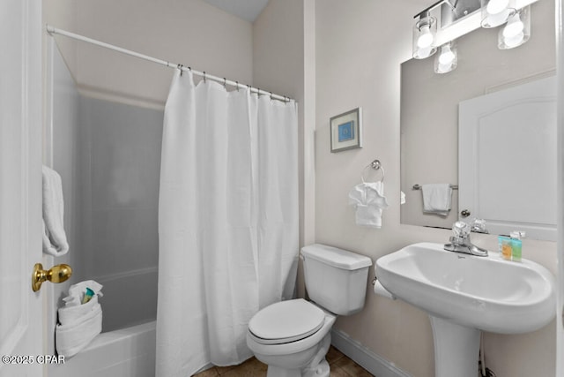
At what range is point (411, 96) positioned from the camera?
1274mm

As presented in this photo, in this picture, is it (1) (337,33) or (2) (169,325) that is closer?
(2) (169,325)

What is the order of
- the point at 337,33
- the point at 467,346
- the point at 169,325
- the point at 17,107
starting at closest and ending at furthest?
1. the point at 17,107
2. the point at 467,346
3. the point at 169,325
4. the point at 337,33

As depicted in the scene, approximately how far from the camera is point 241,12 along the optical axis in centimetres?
233

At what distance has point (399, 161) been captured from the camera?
1321 millimetres

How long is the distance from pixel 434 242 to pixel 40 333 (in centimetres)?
149

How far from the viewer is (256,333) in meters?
1.19

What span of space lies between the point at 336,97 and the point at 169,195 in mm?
1278

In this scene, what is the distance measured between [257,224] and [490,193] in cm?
128

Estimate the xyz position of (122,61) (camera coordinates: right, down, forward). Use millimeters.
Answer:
(-1254, -1000, 1859)

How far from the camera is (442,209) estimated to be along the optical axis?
3.79 ft

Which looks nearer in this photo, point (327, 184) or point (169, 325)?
point (169, 325)

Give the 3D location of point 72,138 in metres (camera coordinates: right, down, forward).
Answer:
(-1.35, -0.32, 1.52)

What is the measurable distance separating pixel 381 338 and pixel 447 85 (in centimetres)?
144

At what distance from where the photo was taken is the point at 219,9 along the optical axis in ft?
7.49

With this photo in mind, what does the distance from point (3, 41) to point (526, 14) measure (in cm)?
155

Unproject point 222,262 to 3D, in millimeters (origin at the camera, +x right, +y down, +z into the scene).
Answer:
(-373, 464, 1478)

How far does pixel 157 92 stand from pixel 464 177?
7.41 feet

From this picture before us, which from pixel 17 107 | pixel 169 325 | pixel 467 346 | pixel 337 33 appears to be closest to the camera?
pixel 17 107

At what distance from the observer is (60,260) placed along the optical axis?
1.22 metres

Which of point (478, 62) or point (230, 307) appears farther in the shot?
point (230, 307)

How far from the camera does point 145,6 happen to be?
76.7 inches

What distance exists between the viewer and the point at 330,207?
173cm
